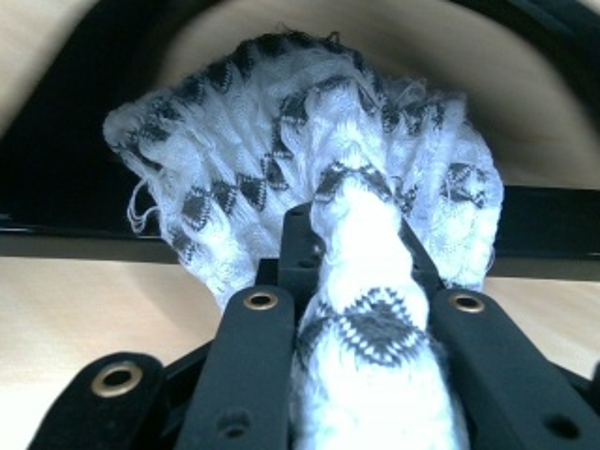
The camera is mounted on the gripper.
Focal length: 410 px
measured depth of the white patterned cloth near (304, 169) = 98 mm
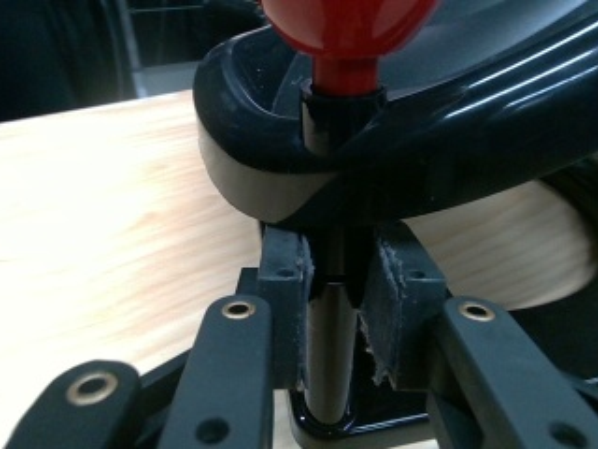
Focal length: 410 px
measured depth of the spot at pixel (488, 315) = 71 mm
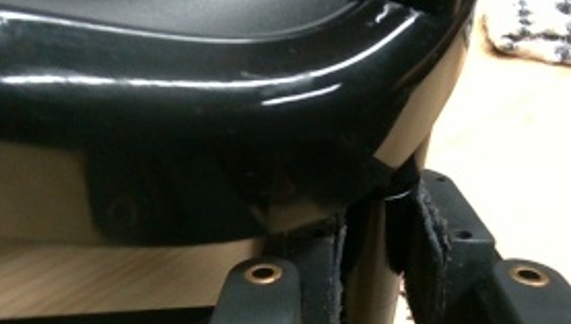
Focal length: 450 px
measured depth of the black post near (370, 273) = 89 mm
